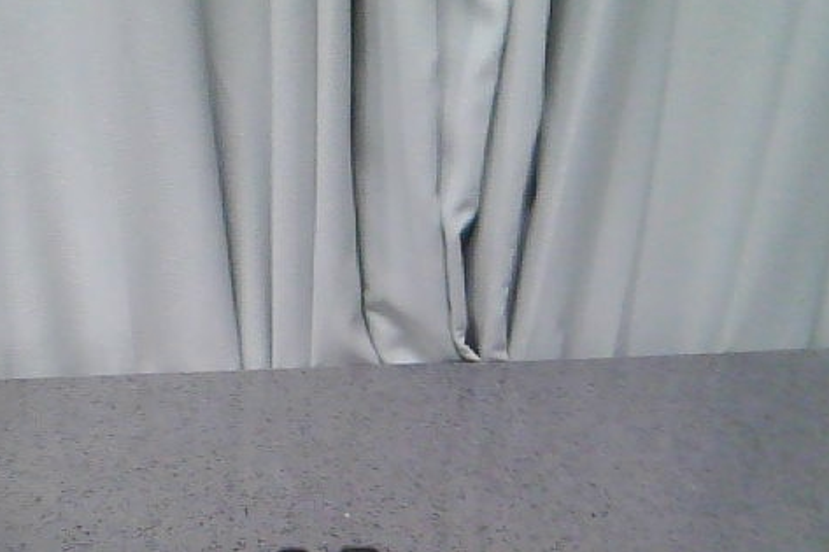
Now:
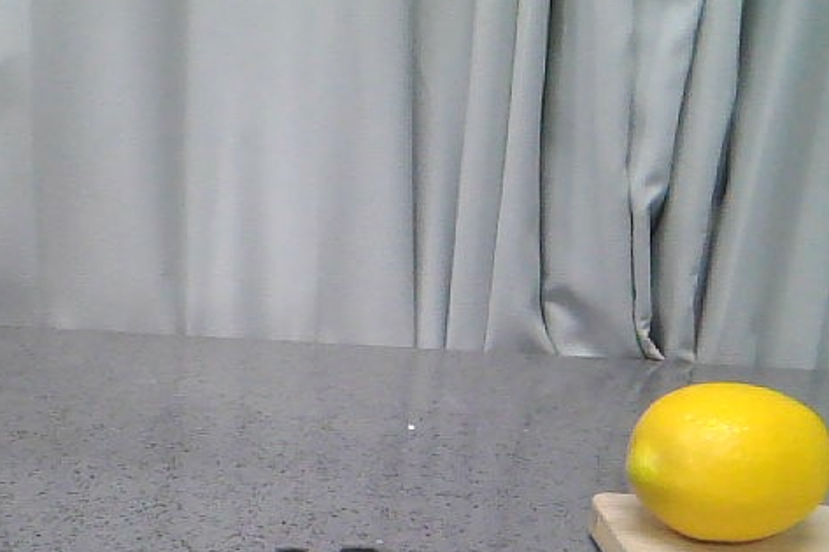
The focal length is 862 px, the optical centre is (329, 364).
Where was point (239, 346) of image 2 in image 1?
[53, 392]
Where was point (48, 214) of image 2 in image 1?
out of view
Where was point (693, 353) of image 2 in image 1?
[505, 353]
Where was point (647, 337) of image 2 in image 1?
[464, 344]
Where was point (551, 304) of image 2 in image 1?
[372, 313]
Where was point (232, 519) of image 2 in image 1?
out of view
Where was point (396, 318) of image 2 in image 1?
[218, 341]
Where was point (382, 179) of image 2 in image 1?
[189, 210]
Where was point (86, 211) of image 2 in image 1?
out of view
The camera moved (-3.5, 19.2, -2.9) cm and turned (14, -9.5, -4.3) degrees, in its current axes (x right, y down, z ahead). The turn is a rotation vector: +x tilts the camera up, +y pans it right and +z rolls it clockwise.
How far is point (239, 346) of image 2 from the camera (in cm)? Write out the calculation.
Same point in image 1: (53, 392)
Lens distortion: small
Without the rotation = (53, 392) rotated by (-14, 9.5, 4.3) degrees = (188, 588)
Disparity in y = 588 - 346 = 242 px
Pixels from centre = 588 - 364 = 224 px
Depth = (focal length * move down - pixels from centre * move ahead) / disparity = (862 * 19.2 - 224 * (-2.9)) / 242 = (16550.4 - (-649.6)) / 242 = 17200 / 242 = 71.1 cm
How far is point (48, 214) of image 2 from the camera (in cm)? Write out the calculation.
Same point in image 1: out of view, so can't triangulate
Estimated depth: about 70.4 cm
